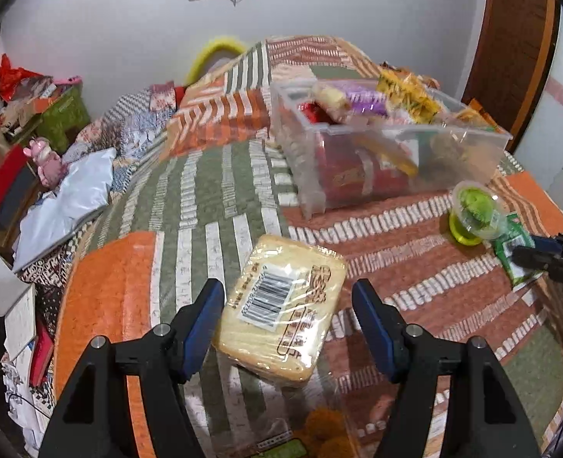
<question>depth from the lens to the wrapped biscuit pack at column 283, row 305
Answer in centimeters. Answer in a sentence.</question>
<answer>The z-distance from the camera to the wrapped biscuit pack at column 283, row 305 is 11.5 cm.</answer>
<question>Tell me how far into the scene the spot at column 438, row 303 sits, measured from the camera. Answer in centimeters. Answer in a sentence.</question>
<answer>The camera sees the spot at column 438, row 303 at a depth of 13.0 cm.</answer>
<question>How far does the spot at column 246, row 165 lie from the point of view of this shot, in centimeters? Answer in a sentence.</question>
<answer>In camera coordinates, the spot at column 246, row 165 has a depth of 22.7 cm.</answer>
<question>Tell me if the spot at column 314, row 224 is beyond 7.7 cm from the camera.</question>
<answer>yep</answer>
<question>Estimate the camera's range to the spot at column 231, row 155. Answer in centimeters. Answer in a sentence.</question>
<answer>Along the camera's viewing axis, the spot at column 231, row 155 is 23.7 cm out.</answer>
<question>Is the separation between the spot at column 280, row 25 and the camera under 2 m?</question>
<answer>yep</answer>
